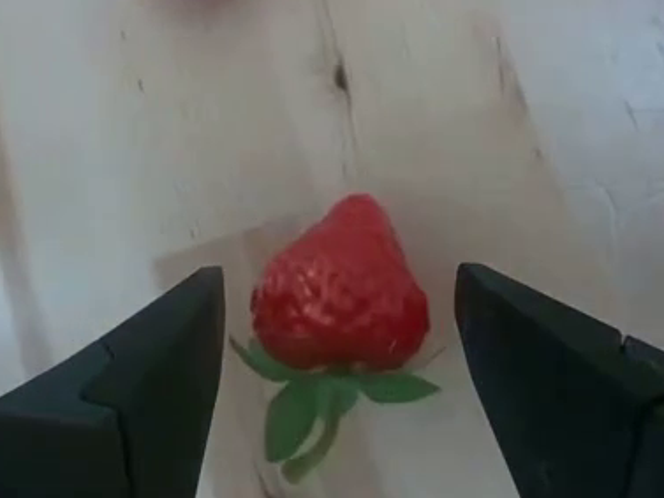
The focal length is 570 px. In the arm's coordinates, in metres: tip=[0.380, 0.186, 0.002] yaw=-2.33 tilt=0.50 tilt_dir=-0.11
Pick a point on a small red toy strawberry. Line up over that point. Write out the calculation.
Small red toy strawberry: pixel (339, 301)
Spot straight below the gripper: (342, 285)
Error right in the image ~ 0.003 m
Error up in the image ~ -0.001 m
Image right, in the arm's axes = (cos(yaw), sin(yaw)) = (cos(-2.33), sin(-2.33)) = (-0.688, -0.725)
Image up, in the arm's axes = (-sin(yaw), cos(yaw)) = (0.725, -0.688)
Move = error right * image right + error up * image up = 0.003 * (-0.688, -0.725) + (-0.001) * (0.725, -0.688) = (-0.003, -0.001) m
Target = tip + move = (0.380, 0.186) + (-0.003, -0.001) = (0.377, 0.185) m
Length of the move = sqrt((-0.003)**2 + (-0.001)**2) = 0.003 m
Already lined up (within 0.02 m)? 0.003 < 0.02, so yes
